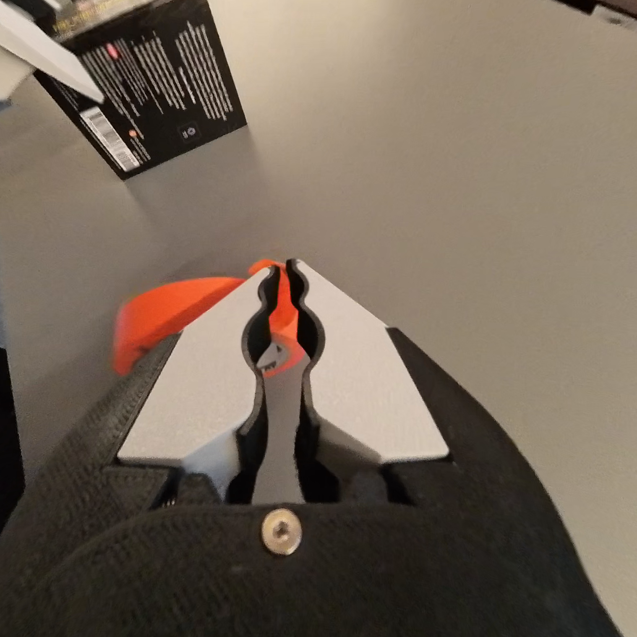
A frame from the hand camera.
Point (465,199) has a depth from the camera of 255 mm.
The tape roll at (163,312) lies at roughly 153 mm from the camera.
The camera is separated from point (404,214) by 255 mm.
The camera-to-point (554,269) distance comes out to 229 mm.
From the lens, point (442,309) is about 226 mm away.
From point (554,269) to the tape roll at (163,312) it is 237 mm.
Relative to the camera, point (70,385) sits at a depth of 231 mm.
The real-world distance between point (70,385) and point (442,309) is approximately 264 mm.
